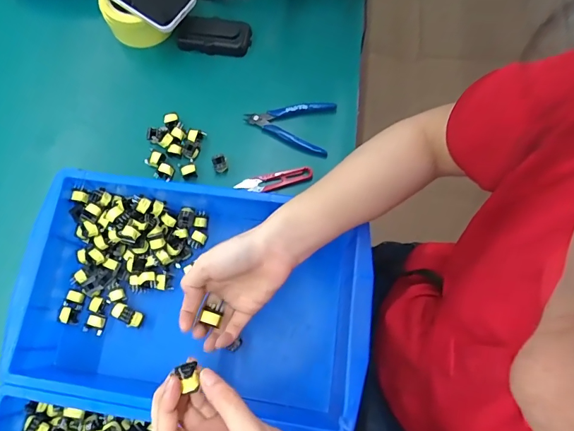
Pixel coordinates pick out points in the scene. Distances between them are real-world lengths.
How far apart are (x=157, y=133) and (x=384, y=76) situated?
4.122 ft

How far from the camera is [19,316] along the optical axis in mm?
397

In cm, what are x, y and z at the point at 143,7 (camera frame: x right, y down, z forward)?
(-23.4, -33.8, 64.4)

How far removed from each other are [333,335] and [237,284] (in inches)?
6.12

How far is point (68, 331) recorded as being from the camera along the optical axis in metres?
0.460

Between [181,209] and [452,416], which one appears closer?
[452,416]

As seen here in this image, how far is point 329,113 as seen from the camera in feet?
1.849

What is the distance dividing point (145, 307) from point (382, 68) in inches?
52.82

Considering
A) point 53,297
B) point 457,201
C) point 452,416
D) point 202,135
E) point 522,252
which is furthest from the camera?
point 457,201

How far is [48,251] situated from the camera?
464 mm

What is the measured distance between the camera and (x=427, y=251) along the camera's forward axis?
0.611 metres

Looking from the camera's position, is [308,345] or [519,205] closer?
[519,205]

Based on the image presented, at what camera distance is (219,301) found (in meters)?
0.407

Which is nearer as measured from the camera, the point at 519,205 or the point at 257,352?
the point at 519,205

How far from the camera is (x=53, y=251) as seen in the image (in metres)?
0.467

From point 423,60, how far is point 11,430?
148.4 cm

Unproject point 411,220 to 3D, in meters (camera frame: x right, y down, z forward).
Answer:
(0.219, 0.010, 0.743)

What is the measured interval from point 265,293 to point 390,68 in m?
1.357

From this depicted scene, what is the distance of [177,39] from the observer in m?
0.562

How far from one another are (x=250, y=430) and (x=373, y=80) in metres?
1.481

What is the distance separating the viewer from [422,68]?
1504 millimetres

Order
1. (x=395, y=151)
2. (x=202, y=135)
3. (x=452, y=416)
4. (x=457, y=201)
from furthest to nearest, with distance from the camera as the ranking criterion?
(x=457, y=201) > (x=202, y=135) > (x=395, y=151) > (x=452, y=416)

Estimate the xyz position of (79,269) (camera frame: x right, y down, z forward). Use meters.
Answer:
(-0.256, 0.067, 0.481)
